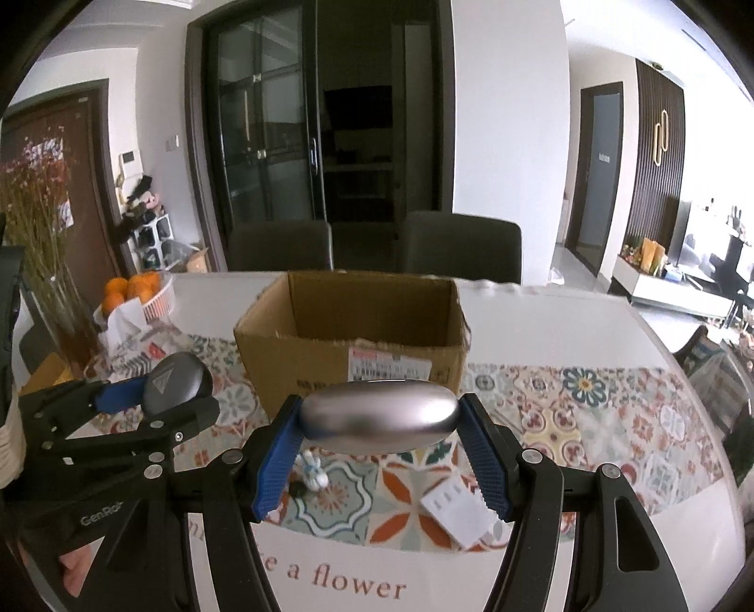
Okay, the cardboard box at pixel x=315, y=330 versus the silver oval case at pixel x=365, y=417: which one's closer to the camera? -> silver oval case
